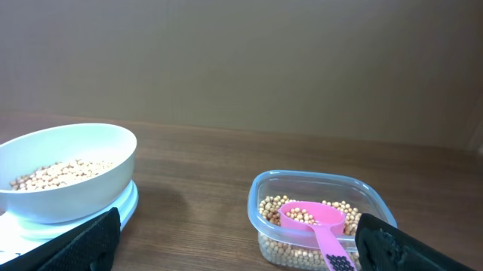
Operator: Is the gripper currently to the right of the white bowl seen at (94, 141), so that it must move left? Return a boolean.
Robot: True
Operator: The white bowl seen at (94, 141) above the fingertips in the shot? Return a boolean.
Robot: True.
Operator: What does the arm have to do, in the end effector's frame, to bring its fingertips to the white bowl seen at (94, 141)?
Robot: Go 22.4 centimeters left, 9.4 centimeters down and 26.4 centimeters forward.
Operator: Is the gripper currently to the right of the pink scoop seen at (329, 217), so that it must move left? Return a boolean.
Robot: False
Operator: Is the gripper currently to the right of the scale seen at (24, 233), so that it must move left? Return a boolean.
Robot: True
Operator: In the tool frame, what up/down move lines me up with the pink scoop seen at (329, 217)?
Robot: The TCP, moving up or down in the gripper's own frame to center on the pink scoop seen at (329, 217), needs to go 14.8 centimeters down.
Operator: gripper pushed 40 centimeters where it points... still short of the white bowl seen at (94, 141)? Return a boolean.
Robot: False
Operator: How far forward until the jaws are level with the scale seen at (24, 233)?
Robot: Roughly 12.6 centimeters ahead of the tips.
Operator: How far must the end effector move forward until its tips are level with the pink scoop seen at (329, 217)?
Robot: Around 16.2 centimeters to go.
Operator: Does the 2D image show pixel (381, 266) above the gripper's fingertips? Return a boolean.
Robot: False.
